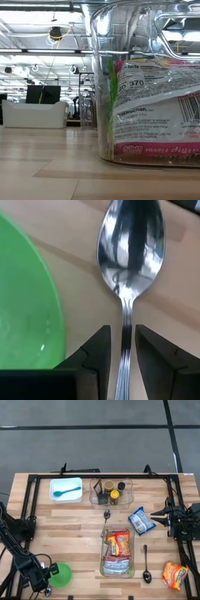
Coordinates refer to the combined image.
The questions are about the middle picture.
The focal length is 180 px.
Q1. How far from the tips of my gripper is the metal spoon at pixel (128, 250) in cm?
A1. 4.9

